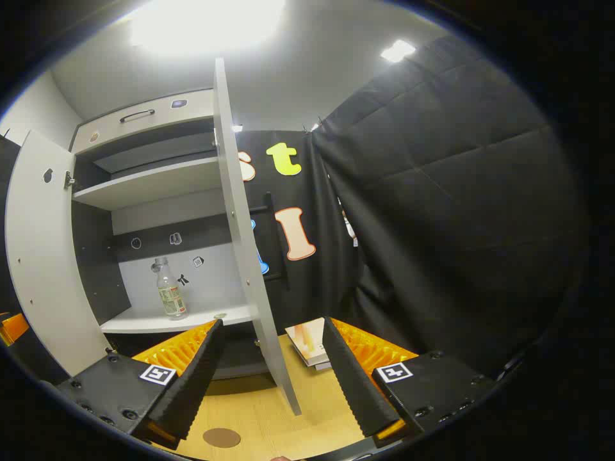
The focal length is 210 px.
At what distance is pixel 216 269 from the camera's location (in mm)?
647

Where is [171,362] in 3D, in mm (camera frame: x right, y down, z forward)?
(-62, 74, 61)

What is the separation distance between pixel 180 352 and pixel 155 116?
1.935 ft

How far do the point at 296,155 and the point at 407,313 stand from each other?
47.90 inches

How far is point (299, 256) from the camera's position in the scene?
3.454 ft

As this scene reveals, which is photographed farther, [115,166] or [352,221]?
[352,221]

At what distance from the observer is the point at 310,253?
3.575ft

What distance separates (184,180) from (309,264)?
0.783 metres

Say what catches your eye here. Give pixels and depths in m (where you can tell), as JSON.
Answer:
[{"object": "brown round coaster", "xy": [221, 436]}, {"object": "bottle", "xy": [170, 289], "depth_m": 0.410}]

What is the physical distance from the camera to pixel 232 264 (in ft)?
2.221

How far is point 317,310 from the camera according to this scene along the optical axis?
1031 millimetres

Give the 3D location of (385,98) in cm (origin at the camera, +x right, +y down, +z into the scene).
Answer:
(39.0, -66.8, 68.8)

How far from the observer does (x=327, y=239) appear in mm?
1144

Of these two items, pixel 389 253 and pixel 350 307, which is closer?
pixel 389 253

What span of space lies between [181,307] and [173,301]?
3.1 cm

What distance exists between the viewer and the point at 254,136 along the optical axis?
114.8 cm

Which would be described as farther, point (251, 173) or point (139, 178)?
point (251, 173)

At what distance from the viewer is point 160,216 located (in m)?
0.574
